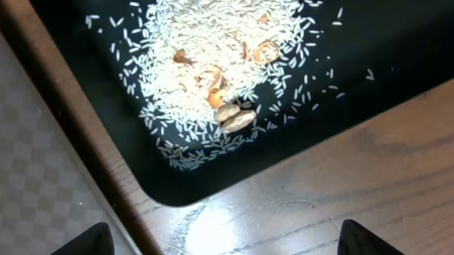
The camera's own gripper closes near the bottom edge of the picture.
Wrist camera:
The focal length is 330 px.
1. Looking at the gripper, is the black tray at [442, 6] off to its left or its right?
The black tray at [442, 6]? right.
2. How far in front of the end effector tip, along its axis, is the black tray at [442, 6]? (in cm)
It's 16.2 cm.
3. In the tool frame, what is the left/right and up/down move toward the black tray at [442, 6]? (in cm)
Move 14.9 cm to the right and 5.7 cm up.
